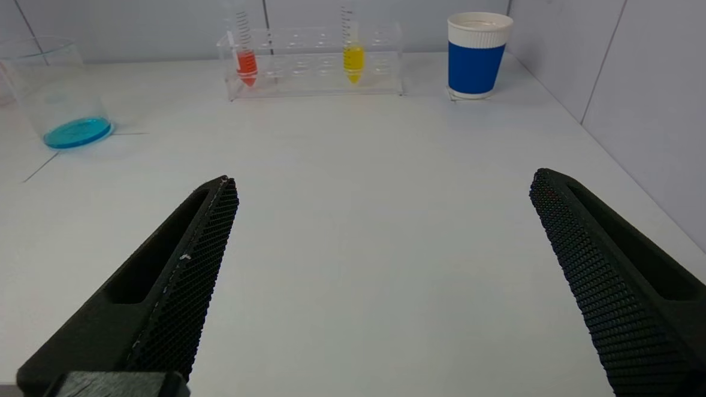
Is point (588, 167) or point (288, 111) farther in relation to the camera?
point (288, 111)

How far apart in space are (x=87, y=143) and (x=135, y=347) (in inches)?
18.74

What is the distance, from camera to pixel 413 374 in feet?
0.718

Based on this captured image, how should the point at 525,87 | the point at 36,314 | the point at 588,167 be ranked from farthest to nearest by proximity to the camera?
the point at 525,87 → the point at 588,167 → the point at 36,314

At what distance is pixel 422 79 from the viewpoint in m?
0.565

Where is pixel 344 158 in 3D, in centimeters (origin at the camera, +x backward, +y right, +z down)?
(-40.3, -0.9, -4.1)

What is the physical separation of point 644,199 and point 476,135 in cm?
16.7

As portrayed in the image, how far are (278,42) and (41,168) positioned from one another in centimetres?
40.3

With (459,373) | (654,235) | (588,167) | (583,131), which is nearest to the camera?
(459,373)

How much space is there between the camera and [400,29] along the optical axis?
2.032 feet

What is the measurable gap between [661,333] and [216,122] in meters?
0.481

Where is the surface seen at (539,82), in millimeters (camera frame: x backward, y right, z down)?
(-542, 260, -161)

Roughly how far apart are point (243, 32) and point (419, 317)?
0.415 meters

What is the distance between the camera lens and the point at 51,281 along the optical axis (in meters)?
0.284

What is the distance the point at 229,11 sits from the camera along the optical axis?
63.7 cm

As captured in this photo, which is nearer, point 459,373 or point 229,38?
point 459,373

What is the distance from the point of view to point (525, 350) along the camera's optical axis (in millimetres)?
228

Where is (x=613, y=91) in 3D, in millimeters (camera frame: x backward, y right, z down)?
(-387, 260, -107)

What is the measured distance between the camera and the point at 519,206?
332 mm

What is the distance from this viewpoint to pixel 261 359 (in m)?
0.230

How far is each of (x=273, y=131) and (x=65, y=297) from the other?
261mm

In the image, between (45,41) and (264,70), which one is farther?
(264,70)

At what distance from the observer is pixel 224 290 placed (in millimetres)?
273
